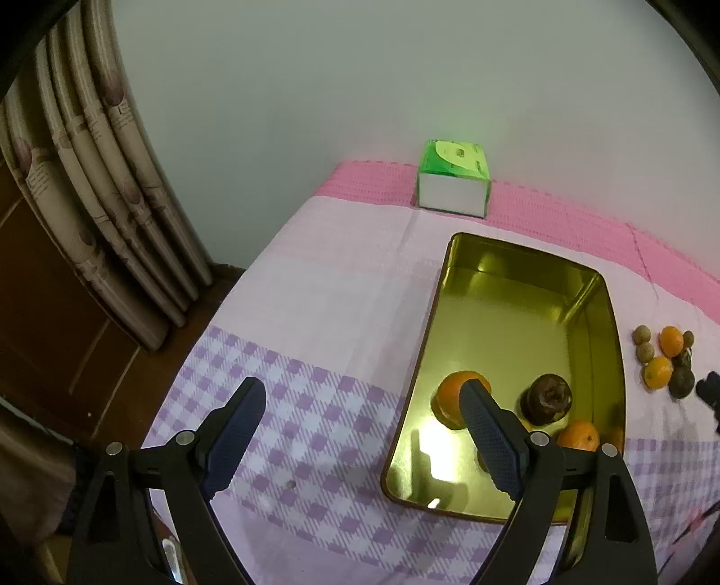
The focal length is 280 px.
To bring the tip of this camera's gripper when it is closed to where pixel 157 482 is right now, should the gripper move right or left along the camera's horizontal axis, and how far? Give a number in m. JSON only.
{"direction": "left", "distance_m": 0.061}

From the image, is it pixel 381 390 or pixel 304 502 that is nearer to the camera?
pixel 304 502

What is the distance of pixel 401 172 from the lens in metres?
0.427

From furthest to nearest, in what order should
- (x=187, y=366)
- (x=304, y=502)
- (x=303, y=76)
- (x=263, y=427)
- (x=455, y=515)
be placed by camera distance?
(x=303, y=76) > (x=187, y=366) > (x=263, y=427) > (x=304, y=502) > (x=455, y=515)

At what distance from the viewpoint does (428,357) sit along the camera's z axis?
0.225m

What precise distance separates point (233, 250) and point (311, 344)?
0.785 meters

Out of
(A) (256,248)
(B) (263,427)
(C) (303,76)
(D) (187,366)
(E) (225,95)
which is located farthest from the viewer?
(A) (256,248)

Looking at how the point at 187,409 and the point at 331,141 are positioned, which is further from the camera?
the point at 331,141

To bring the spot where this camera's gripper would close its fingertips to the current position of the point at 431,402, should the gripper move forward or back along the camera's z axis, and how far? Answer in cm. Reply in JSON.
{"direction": "forward", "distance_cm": 7.2}

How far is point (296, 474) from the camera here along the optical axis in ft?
0.577

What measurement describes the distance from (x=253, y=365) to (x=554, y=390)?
0.846ft

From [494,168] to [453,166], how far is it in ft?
0.451

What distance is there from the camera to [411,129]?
38.9 cm

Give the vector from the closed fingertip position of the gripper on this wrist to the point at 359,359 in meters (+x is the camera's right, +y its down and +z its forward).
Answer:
(-0.001, 0.012, 0.100)

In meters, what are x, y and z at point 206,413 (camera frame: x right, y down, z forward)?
(-0.141, 0.100, 0.210)

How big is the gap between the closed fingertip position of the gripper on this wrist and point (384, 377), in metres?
0.094

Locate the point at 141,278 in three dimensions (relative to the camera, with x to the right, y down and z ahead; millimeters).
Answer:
(-719, -83, 692)

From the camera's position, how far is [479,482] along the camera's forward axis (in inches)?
6.25

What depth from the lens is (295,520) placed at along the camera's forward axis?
0.153 meters

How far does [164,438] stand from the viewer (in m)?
0.191

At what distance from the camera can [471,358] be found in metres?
0.221

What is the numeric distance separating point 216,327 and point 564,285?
1.232 feet

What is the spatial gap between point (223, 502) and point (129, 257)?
82.6 cm

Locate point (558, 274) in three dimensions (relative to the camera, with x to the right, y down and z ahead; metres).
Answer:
(0.205, -0.031, 0.234)

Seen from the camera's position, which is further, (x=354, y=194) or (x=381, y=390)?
(x=354, y=194)

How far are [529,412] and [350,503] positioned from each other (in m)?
0.156

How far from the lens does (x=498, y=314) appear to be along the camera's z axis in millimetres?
243
